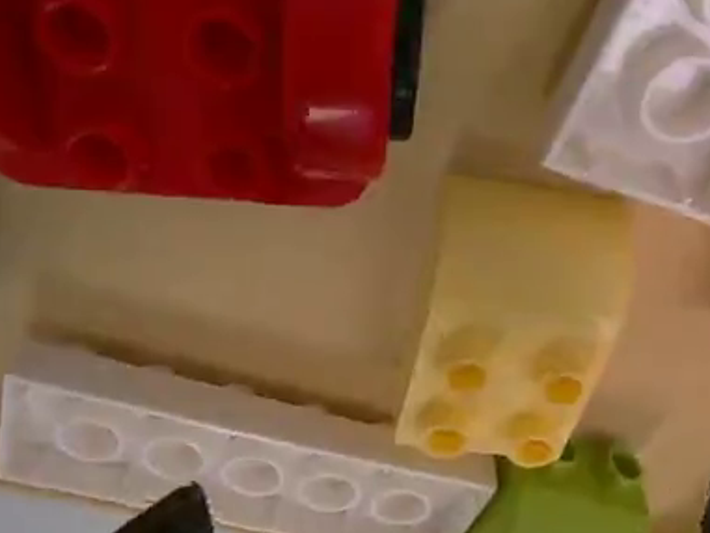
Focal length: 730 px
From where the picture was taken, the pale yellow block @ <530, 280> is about 11.3 cm away.
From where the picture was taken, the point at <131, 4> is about 8.7 cm away.
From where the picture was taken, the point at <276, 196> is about 10.0 cm away.
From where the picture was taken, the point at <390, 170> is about 12.3 cm away.
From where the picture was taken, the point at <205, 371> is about 15.6 cm away.
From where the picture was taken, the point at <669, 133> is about 10.1 cm away.
